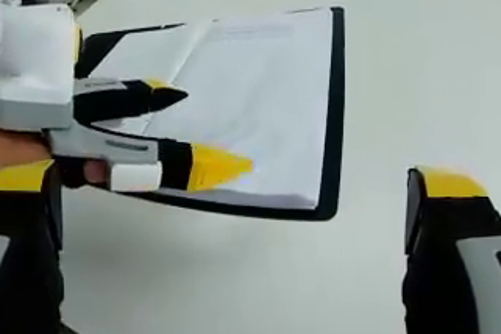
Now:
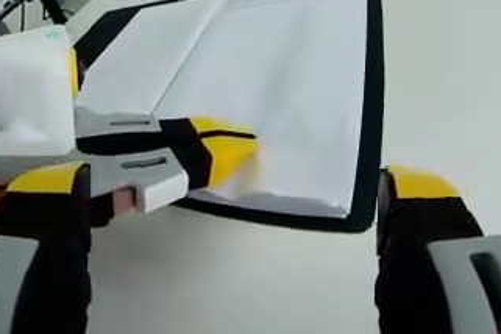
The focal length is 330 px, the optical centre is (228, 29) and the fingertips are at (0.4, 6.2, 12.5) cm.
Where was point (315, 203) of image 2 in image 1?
[286, 198]
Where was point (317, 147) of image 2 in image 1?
[287, 156]
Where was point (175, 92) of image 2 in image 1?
[163, 114]
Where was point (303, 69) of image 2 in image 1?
[275, 94]
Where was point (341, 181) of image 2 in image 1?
[309, 181]
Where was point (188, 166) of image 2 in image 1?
[165, 161]
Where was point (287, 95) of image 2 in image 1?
[261, 115]
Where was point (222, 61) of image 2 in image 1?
[205, 86]
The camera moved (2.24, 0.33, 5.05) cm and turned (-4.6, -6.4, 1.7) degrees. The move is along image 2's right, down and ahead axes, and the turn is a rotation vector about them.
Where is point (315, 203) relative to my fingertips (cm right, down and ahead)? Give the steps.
Same point in image 1: (286, 198)
Lens distortion: noticeable, but triangulation still works here
Without the rotation = (286, 198) rotated by (4.6, 6.4, -1.7) degrees = (327, 167)
Parallax in y = 167 - 203 = -36 px
Pixels from centre = 167 - 29 = 138 px
Depth = (focal length * move down - pixels from centre * move ahead) / parallax = (330 * 0.33 - 138 * 5.05) / (-36) = (108.9 - 696.9) / (-36) = -588 / (-36) = 16.3 cm
Right of the camera ~ 4.9 cm
Down from the camera ~ 9.8 cm
Offset = (right, down, depth) - fingertips = (4.9, 9.8, 16.3) - (0.4, 6.2, 12.5) = (4.5, 3.6, 3.8) cm
Would the fingertips close on that exact spot? no
